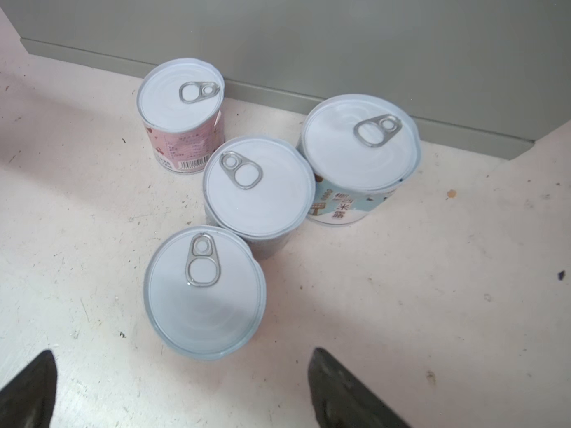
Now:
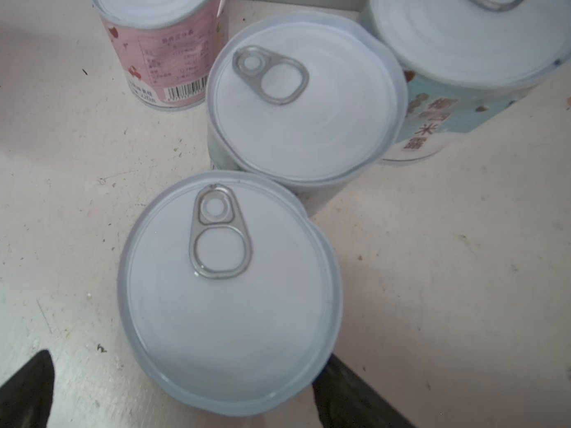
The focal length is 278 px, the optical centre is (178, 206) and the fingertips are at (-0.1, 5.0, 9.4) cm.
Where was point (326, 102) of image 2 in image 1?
[271, 190]
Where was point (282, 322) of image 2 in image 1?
[233, 313]
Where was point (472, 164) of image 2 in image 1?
[381, 230]
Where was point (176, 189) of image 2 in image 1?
[180, 234]
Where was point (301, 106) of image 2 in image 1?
[257, 191]
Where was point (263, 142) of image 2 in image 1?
[233, 210]
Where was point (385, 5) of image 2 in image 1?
[311, 135]
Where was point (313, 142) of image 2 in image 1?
[261, 213]
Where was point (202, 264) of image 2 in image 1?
[192, 278]
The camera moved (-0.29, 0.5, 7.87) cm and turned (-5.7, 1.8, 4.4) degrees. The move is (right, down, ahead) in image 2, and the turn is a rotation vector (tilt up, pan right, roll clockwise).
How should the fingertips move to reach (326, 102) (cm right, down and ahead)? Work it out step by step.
Same point in image 1: (271, 190)
Lens distortion: small
Corrected for the turn = (271, 190) rotated by (5.7, -1.8, -4.4) degrees = (260, 156)
Parallax in x = 260 - 326 = -66 px
Pixels from centre = 260 - 178 = 82 px
Depth = (focal length * move right - pixels from centre * move ahead) / parallax = (278 * (-0.29) - 82 * 7.87) / (-66) = (-80.62 - 645.34) / (-66) = -725.96 / (-66) = 11.0 cm
Right of the camera: about 5.9 cm
Down from the camera: about -3.9 cm
From the fingertips = (right, down, depth) - fingertips = (5.9, -3.9, 11.0) - (-0.1, 5.0, 9.4) = (6.0, -8.9, 1.6) cm
If I closed now, would that point be between the fingertips? no
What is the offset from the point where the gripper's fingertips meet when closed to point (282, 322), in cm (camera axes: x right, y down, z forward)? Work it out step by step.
Same point in image 1: (233, 313)
Lens distortion: small
Corrected for the turn = (233, 313) rotated by (5.7, -1.8, -4.4) degrees = (229, 278)
Parallax in x = 229 - 282 = -53 px
Pixels from centre = 229 - 178 = 51 px
Depth = (focal length * move right - pixels from centre * move ahead) / parallax = (278 * (-0.29) - 51 * 7.87) / (-53) = (-80.62 - 401.37) / (-53) = -481.99 / (-53) = 9.1 cm
Right of the camera: about 3.4 cm
Down from the camera: about 3.6 cm
From the fingertips = (right, down, depth) - fingertips = (3.4, 3.6, 9.1) - (-0.1, 5.0, 9.4) = (3.5, -1.4, -0.3) cm
If I closed now, would that point be between the fingertips? maybe
